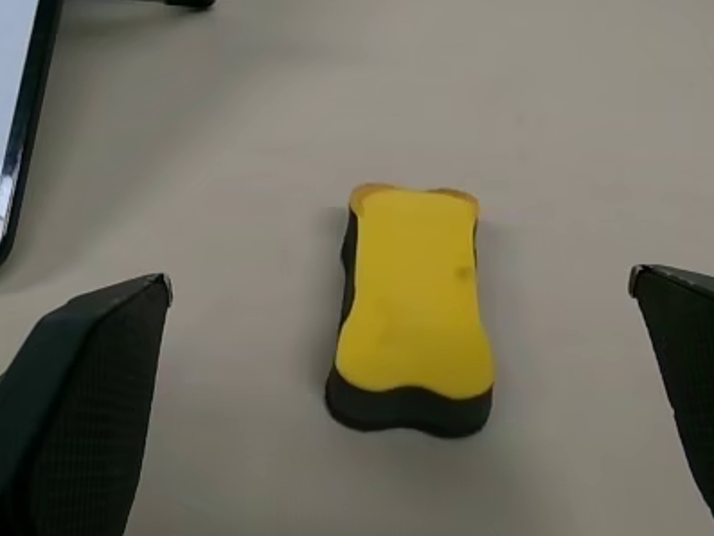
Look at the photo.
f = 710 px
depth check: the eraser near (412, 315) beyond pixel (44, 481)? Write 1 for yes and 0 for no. 1
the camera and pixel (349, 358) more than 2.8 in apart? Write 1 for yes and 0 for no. 1
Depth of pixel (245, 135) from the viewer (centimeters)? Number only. 24.4
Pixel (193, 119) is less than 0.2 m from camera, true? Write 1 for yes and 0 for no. 0
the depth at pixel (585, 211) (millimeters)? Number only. 234
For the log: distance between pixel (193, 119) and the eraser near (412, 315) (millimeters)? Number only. 120
